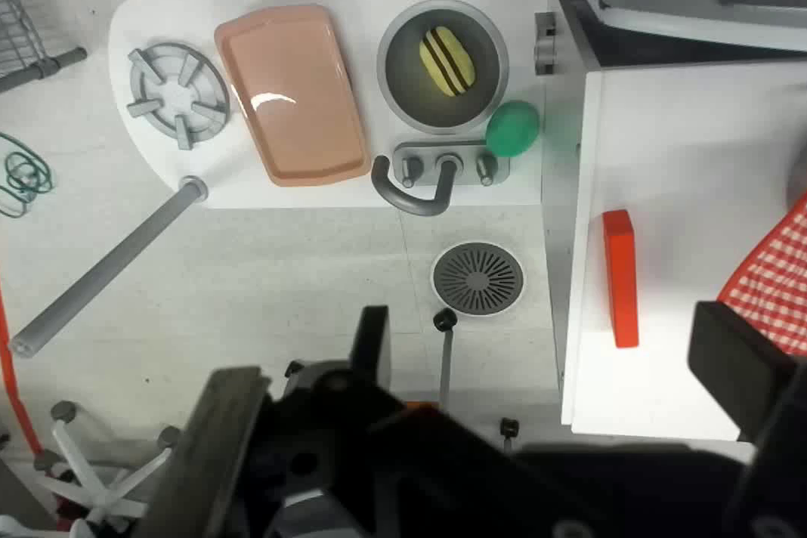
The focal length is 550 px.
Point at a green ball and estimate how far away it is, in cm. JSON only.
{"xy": [515, 121], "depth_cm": 66.2}
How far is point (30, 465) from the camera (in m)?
2.241
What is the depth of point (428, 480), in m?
0.083
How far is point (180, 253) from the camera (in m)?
1.538
